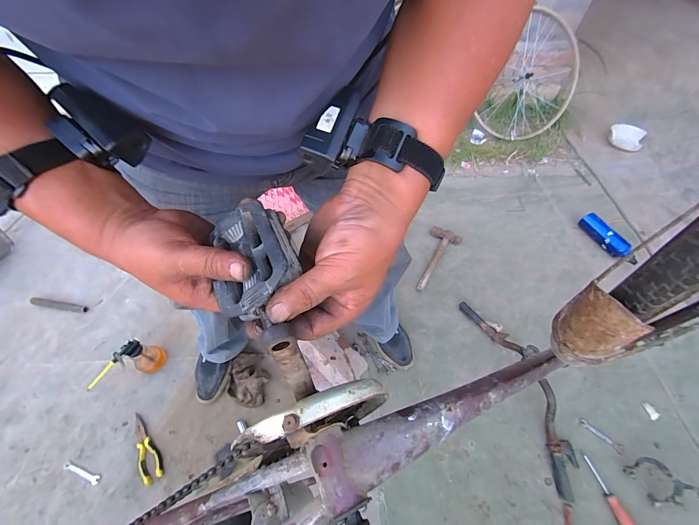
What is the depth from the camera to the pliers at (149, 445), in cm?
83.0
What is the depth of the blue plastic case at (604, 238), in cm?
116.2
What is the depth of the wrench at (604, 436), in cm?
80.3
